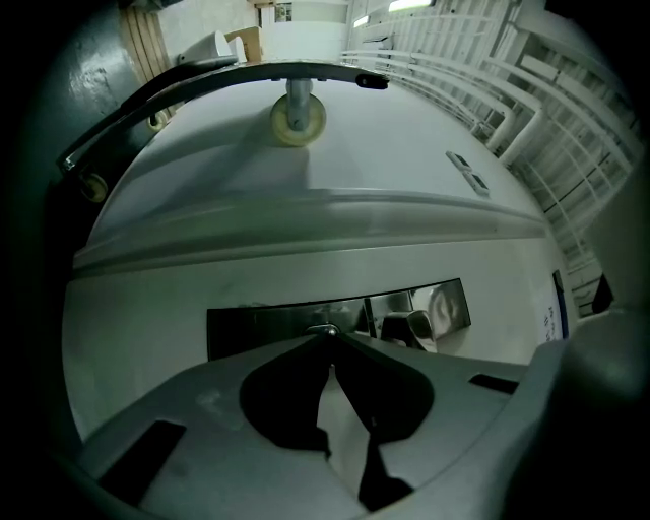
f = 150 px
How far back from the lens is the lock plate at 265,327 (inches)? roughly 5.3 inches
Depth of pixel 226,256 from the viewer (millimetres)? roughly 174 millimetres
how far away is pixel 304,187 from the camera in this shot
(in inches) roughly 9.9 inches
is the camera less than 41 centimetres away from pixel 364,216 yep
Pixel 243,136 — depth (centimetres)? roughly 33.1 centimetres
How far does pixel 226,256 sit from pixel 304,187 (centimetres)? roughly 16.9 centimetres
